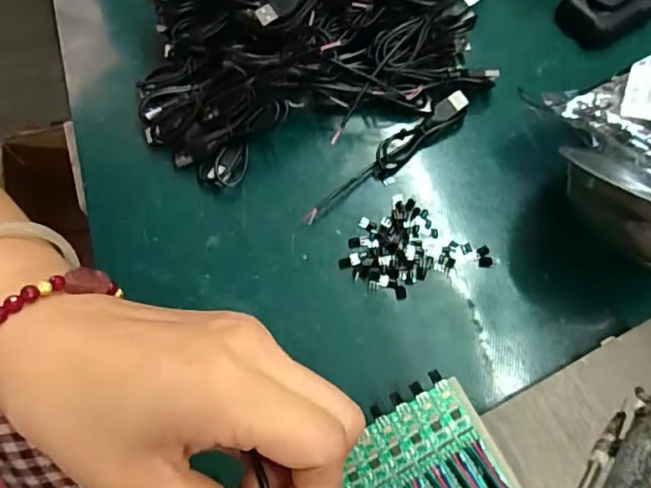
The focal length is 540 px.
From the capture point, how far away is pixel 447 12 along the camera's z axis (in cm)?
36.8

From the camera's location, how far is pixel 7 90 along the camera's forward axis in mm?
1284

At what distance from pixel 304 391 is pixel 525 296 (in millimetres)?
210

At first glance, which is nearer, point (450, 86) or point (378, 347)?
point (378, 347)

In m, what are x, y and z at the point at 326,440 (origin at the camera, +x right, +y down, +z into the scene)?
(0.000, 0.061, 0.166)

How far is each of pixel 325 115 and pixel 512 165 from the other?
0.138m

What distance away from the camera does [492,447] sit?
0.268 meters

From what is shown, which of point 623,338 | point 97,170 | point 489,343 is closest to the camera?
point 623,338

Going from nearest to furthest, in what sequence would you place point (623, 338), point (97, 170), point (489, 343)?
1. point (623, 338)
2. point (489, 343)
3. point (97, 170)

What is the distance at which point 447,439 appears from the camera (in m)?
0.268

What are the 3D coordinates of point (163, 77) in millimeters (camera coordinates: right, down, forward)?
(-114, -118, 381)

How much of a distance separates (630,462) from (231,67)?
31.6cm

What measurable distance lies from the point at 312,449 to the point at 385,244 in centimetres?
19.7

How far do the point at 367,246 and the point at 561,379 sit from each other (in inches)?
5.41

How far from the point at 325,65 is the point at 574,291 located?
22.1 centimetres

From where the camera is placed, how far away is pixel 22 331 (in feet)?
0.605

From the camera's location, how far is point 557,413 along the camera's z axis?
0.277m

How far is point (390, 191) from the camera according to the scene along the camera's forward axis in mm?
363

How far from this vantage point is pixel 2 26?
143.0 cm

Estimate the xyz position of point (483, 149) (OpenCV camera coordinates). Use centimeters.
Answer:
(11.4, -6.8, 38.2)

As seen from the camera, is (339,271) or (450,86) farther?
(450,86)

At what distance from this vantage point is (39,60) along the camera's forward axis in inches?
50.87

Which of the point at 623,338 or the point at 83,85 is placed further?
the point at 83,85
